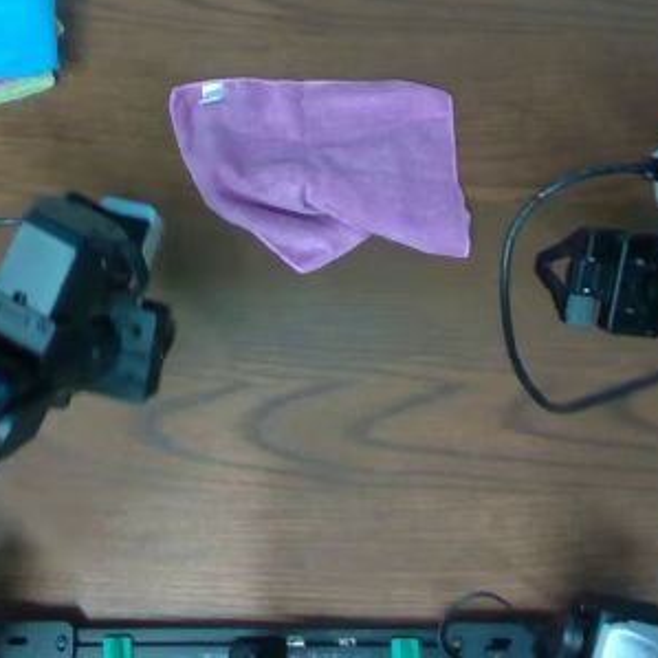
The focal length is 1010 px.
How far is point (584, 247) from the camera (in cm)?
65.8
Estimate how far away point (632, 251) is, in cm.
63.9
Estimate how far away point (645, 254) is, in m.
0.642
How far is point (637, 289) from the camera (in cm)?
64.4
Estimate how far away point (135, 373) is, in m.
0.656
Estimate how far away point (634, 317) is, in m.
0.648
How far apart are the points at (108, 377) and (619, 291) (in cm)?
33.4
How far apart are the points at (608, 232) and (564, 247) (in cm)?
4.6
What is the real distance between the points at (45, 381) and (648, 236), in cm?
39.2
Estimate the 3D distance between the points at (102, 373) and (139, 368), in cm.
2.6
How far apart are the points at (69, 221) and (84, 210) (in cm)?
3.8
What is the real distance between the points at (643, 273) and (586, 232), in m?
0.044
